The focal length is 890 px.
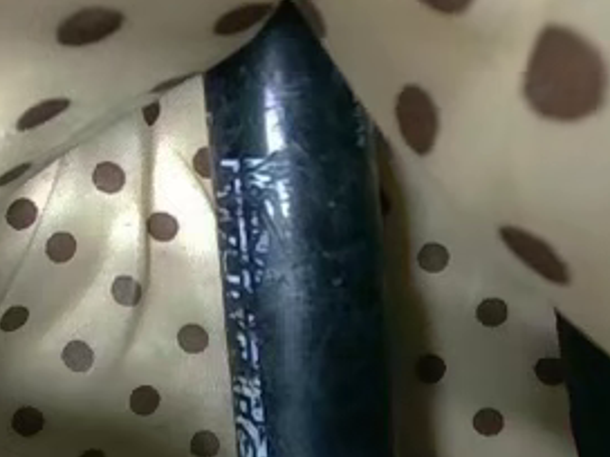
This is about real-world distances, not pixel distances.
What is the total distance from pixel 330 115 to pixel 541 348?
0.139 feet

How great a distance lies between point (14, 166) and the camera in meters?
0.072

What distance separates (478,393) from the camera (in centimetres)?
10.6

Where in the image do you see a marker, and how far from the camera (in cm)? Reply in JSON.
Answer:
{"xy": [308, 381], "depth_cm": 8.4}

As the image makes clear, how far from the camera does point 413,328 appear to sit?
0.338 ft

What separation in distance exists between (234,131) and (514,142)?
2.7 cm

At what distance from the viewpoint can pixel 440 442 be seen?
10.5 cm

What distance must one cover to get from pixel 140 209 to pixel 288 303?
0.080 ft

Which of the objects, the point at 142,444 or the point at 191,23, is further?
the point at 142,444

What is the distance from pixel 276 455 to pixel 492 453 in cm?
3.2

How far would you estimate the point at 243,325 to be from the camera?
0.278 feet

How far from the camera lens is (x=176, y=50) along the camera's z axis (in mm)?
70

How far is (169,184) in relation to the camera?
9.8cm

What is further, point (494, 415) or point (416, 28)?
point (494, 415)

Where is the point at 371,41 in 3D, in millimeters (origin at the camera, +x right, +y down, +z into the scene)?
(5, -13, 64)

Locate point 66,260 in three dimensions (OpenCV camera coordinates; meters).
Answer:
(-0.027, 0.004, 0.097)

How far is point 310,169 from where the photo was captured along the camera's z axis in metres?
0.081
